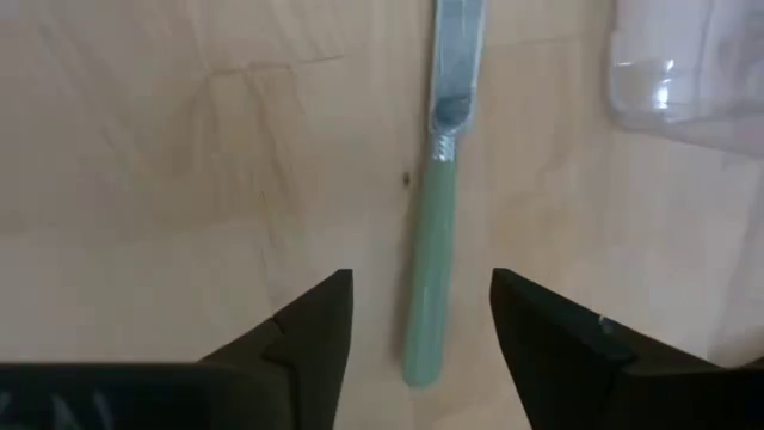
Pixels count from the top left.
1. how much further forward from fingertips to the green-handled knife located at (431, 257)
roughly 4.7cm
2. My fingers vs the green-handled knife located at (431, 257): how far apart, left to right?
0.8cm to the right
